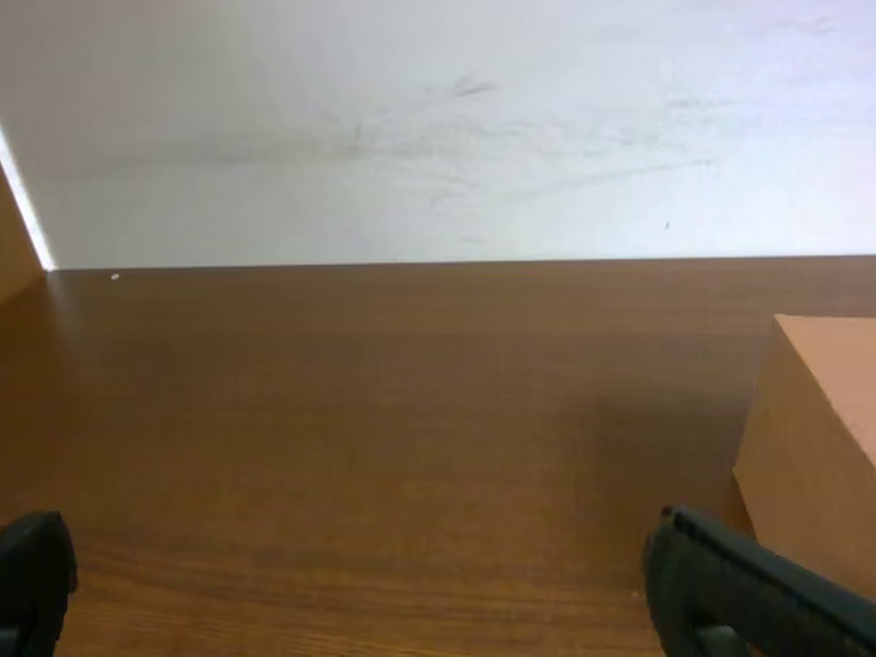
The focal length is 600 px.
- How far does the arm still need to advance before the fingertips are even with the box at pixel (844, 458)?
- 100 millimetres.
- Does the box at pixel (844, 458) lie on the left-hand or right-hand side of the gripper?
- Right.
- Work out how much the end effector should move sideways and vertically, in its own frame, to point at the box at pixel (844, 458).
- 173 millimetres to the right, 63 millimetres down.
